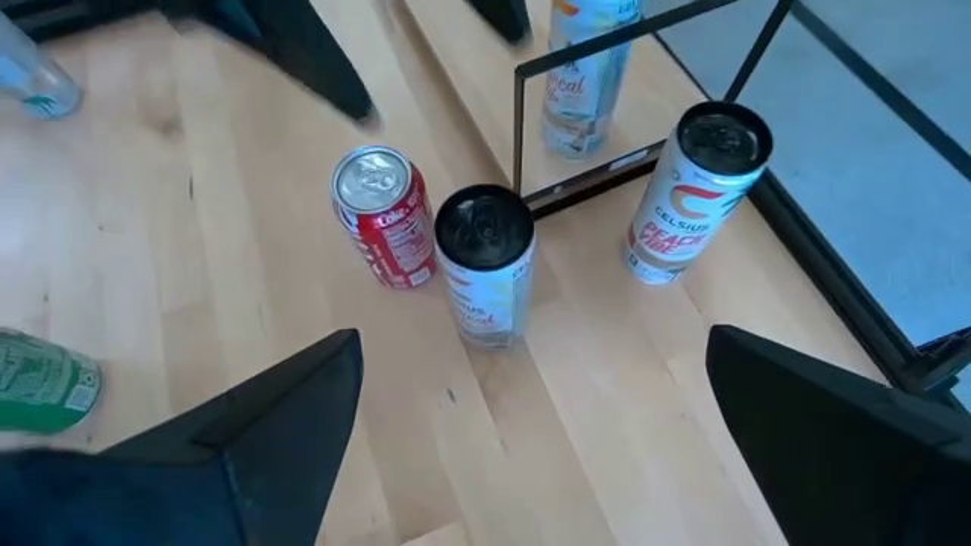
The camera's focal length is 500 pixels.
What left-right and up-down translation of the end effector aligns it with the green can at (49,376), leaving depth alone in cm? 32.2 cm left and 13.7 cm down
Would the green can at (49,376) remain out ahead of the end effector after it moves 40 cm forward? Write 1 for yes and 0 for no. 0
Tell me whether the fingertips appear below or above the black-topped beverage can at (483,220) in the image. below
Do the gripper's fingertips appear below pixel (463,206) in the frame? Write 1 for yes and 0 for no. 1
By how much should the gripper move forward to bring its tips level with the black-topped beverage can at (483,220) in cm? 16.5 cm
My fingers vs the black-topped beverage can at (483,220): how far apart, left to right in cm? 1.2 cm left
